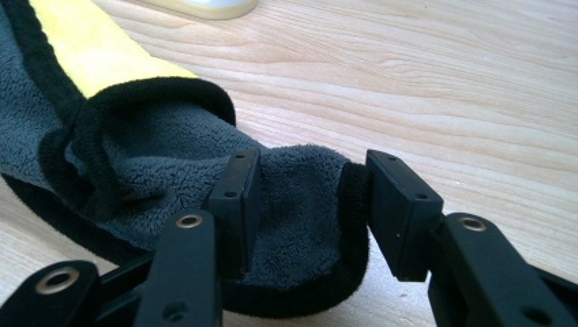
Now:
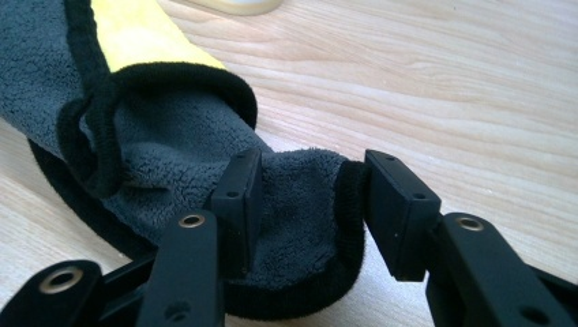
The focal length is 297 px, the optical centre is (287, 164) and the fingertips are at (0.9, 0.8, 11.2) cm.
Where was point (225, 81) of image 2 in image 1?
[202, 89]
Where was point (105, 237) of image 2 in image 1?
[85, 245]
